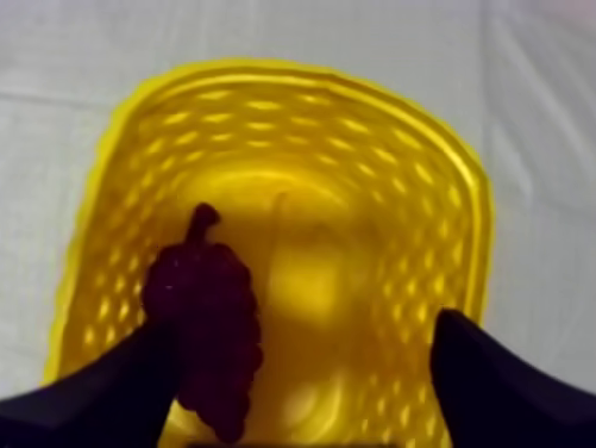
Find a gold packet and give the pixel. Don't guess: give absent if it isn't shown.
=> absent
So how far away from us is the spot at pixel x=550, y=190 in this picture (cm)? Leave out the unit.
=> 33.9
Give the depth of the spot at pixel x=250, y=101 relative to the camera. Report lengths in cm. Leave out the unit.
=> 21.7
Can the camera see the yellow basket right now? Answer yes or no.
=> Yes
